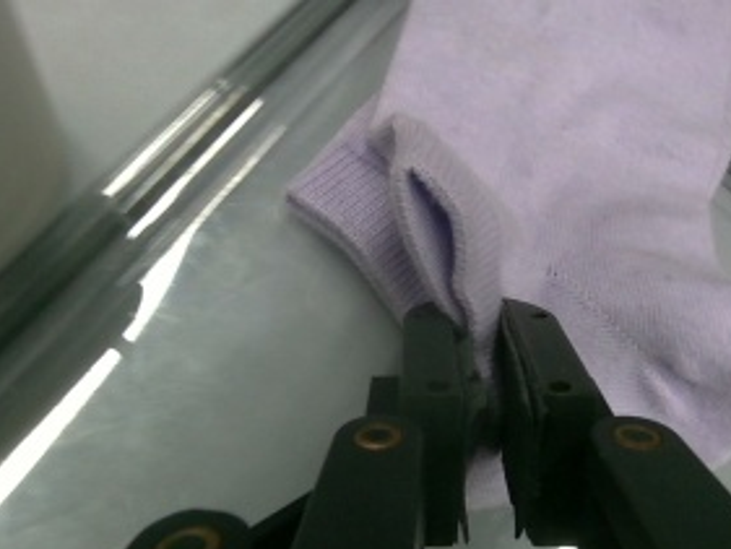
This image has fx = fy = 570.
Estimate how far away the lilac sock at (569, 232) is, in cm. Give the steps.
True span ≈ 7.8 cm
Endpoints: (323, 232), (708, 232)
Apparent span = 708 − 323 = 385 px
Distance = focal length × true span ÷ apparent span = 570 × 7.8 ÷ 385 = 11.5 cm
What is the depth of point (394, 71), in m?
0.104
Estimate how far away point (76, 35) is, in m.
0.108
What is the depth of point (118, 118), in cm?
10.7
